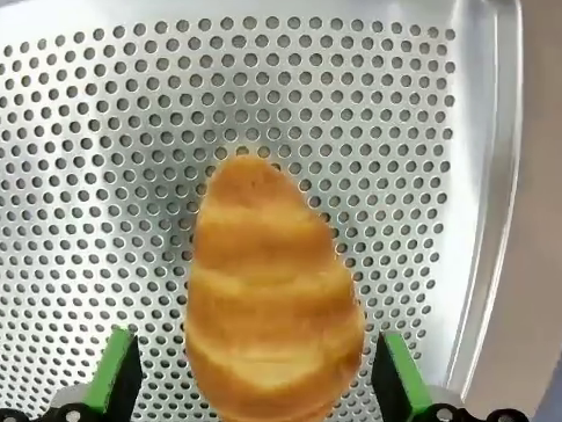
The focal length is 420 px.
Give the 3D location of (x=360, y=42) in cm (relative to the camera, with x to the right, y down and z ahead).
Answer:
(3.1, -6.5, 15.1)

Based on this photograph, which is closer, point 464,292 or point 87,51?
point 87,51

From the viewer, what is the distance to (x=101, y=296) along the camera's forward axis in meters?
0.17

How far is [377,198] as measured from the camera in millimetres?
172

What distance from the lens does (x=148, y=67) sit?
145mm

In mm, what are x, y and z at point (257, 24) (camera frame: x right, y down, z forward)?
(-8, -69, 145)

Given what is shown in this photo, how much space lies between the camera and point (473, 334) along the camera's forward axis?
192 mm

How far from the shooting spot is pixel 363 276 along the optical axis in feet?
0.59

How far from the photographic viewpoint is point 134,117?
0.498 feet

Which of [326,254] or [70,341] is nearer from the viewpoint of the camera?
[326,254]

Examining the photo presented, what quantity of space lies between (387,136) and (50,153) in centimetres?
13.6

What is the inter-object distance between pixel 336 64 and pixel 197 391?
163mm

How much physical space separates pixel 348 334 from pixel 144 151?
0.335ft

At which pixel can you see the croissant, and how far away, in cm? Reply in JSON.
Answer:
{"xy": [272, 312], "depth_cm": 13.2}

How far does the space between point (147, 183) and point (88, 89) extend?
1.74 inches

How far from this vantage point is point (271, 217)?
0.440ft

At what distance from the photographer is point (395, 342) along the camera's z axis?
4.87 inches

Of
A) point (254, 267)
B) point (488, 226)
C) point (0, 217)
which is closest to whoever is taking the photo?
point (254, 267)
